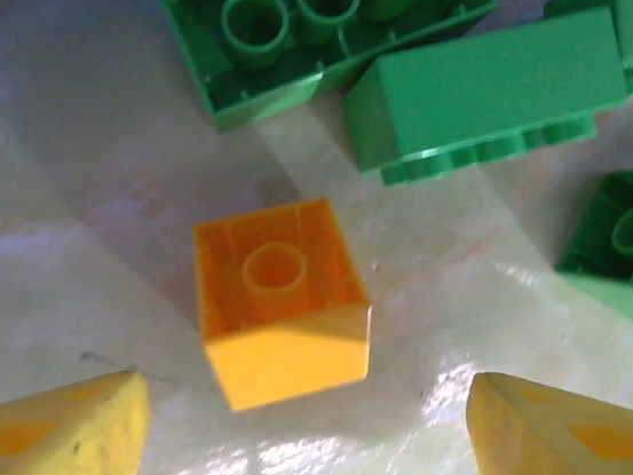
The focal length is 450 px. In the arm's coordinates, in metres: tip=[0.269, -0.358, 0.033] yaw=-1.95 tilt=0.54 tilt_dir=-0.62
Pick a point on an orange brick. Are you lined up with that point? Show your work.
Orange brick: at (281, 301)
Where the gripper would land: (307, 366)
Offset right in the image ≈ -0.006 m
Offset up in the image ≈ 0.015 m
Image right, in the arm's axes = (cos(yaw), sin(yaw)) = (cos(-1.95), sin(-1.95)) = (-0.370, -0.929)
Image up, in the arm's axes = (-sin(yaw), cos(yaw)) = (0.929, -0.370)
Move = offset right × image right + offset up × image up = -0.006 × (-0.370, -0.929) + 0.015 × (0.929, -0.370) = (0.016, 0.000) m
Goal = tip + move = (0.269, -0.358) + (0.016, 0.000) = (0.285, -0.358) m
Distance to move = √(0.016² + 0.000²) = 0.016 m
Lined up (within 0.02 m)? 0.016 < 0.02, so yes
